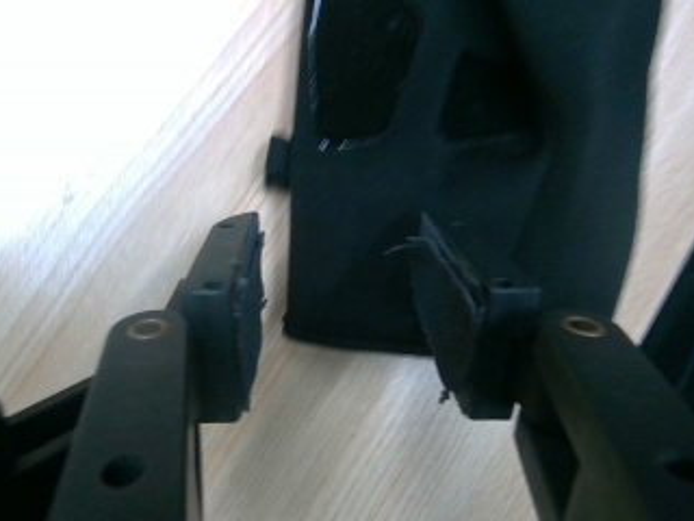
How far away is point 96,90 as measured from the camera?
0.116m

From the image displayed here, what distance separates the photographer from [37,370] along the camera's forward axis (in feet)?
0.365

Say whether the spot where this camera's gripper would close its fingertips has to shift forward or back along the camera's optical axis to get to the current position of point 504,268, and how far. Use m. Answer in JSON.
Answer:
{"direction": "back", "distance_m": 0.026}

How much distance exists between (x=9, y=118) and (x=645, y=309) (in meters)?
0.178

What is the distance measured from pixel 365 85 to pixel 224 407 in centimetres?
7.4

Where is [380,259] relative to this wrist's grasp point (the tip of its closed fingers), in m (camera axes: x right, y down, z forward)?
(0.007, -0.002, 0.001)

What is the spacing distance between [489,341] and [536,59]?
0.069 meters

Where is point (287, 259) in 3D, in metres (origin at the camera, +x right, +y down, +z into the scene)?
(-0.015, 0.000, 0.117)

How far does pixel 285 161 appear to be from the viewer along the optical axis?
0.391 feet

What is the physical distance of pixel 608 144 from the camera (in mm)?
124

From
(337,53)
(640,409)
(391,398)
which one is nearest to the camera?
(640,409)

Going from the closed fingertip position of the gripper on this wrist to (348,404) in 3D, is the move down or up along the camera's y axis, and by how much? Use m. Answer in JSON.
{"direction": "down", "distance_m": 0.036}

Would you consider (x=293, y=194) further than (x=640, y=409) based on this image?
Yes

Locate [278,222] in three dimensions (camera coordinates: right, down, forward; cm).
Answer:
(-1.8, -1.0, 12.0)

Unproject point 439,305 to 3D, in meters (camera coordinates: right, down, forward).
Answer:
(0.018, 0.009, 0.095)

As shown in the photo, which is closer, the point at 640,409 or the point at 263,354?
the point at 640,409

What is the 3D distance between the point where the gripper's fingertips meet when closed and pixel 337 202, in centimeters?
1.6

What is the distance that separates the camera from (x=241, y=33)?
0.402 ft

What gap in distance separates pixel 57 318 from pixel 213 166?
0.055 m

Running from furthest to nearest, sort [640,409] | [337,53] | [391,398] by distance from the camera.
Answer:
[391,398]
[337,53]
[640,409]

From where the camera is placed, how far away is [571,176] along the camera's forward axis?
0.121 metres

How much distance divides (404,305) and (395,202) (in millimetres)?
24

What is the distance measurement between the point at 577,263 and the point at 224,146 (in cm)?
9.5

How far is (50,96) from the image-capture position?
0.114m

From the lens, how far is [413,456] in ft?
0.418

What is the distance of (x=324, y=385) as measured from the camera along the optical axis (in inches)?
4.87
